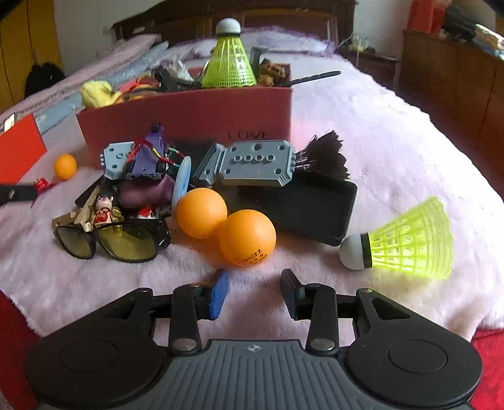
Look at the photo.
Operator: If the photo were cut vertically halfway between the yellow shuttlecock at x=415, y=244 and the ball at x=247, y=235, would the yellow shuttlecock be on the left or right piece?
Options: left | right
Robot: right
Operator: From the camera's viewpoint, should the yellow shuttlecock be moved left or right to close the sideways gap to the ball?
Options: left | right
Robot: left
